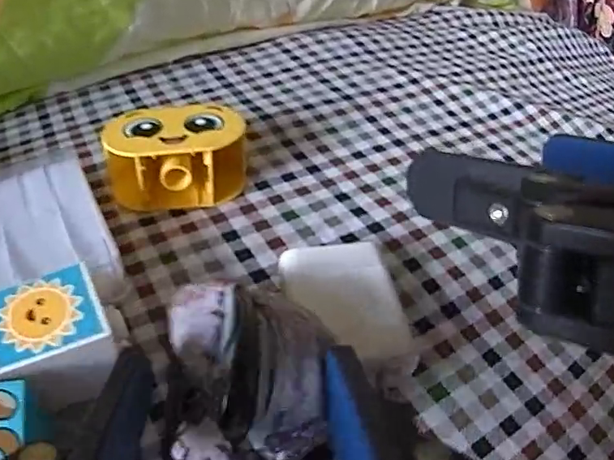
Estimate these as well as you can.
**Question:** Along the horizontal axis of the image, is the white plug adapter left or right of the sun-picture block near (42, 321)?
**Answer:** right

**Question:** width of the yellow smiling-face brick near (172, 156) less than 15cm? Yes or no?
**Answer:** yes

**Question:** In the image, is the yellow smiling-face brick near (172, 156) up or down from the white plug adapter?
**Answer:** up

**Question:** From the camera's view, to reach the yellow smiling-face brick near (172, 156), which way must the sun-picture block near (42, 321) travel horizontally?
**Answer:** right

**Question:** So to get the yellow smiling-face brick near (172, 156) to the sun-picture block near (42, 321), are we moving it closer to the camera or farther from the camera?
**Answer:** closer

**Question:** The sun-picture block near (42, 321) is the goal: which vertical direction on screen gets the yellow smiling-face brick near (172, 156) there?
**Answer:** down

